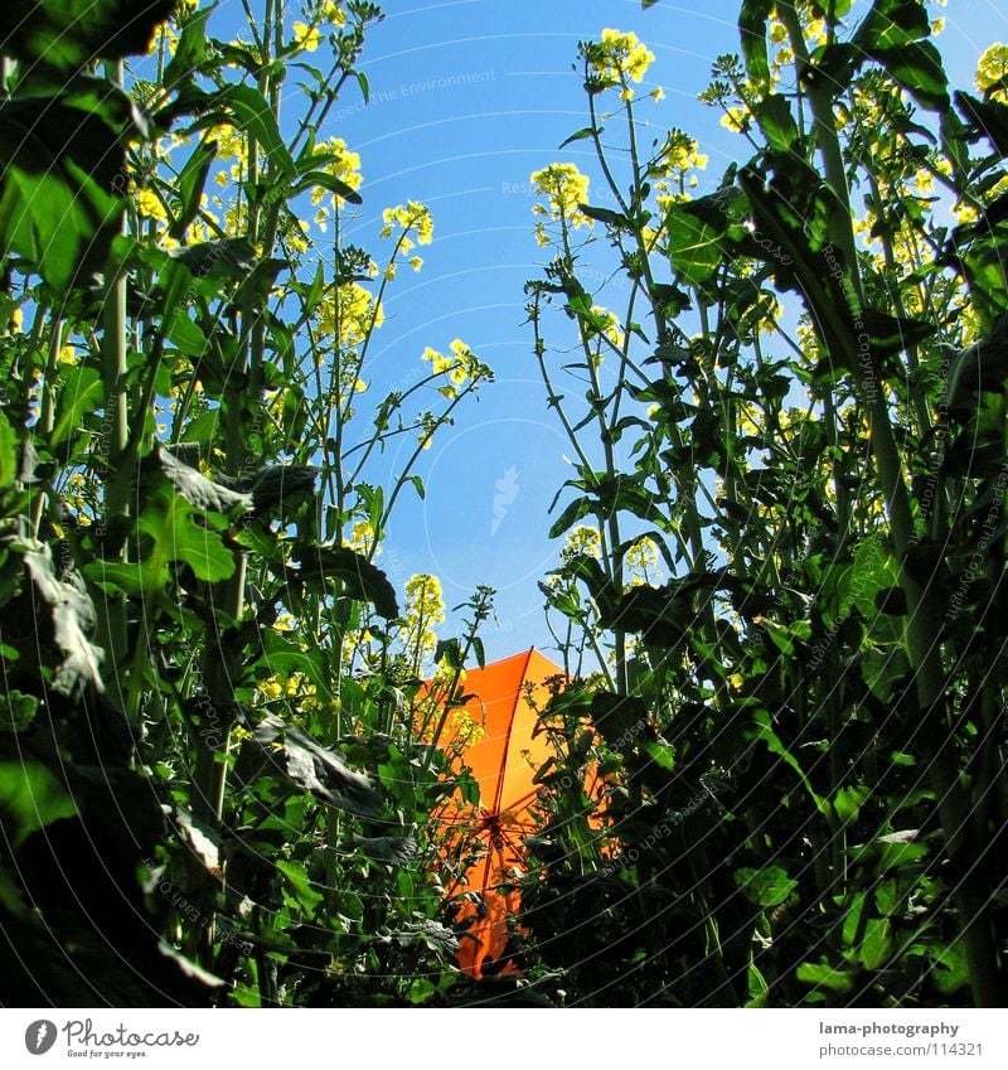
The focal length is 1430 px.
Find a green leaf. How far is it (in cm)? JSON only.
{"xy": [67, 620], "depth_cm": 150.8}
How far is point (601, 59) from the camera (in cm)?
258.0
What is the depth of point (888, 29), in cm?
196.0
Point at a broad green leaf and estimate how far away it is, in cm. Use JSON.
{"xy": [314, 768], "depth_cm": 175.8}
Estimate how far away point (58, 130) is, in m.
1.55
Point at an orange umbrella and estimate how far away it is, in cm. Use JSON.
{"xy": [502, 797], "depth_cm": 397.4}
